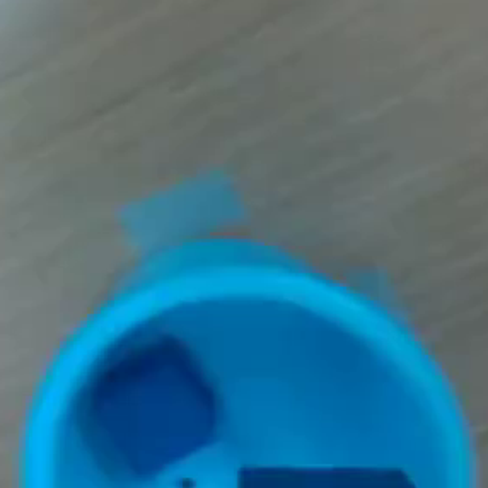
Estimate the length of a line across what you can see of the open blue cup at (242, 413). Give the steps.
Real span ≈ 9.7 cm
Opposite edges: (23, 481), (429, 357)
Span in the image = √((429 − 23)² + (481 − 357)²) = 425 px
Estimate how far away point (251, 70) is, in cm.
29.0
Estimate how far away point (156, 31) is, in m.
0.289
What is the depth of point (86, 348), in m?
0.234
